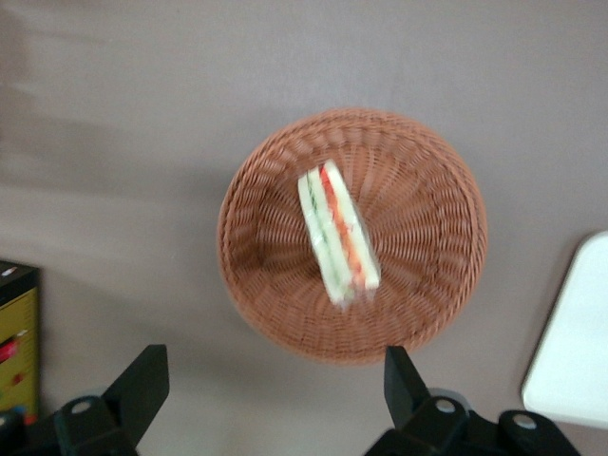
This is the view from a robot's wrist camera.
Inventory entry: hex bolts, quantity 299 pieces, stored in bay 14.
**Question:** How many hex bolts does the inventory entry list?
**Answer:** 299 pieces

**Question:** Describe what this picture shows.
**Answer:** A wrapped sandwich lies in a round woven basket on a plain grey surface, with black gripper fingers at the bottom and parts of a yellow and black item and a white object at the sides.

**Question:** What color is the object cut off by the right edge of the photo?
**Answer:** White

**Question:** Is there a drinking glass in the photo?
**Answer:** No, there is no drinking glass in the photo.

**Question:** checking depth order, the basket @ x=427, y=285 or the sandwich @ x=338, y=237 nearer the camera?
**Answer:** the sandwich

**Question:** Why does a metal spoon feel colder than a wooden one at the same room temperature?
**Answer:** Metal conducts heat away from your hand faster than wood does.

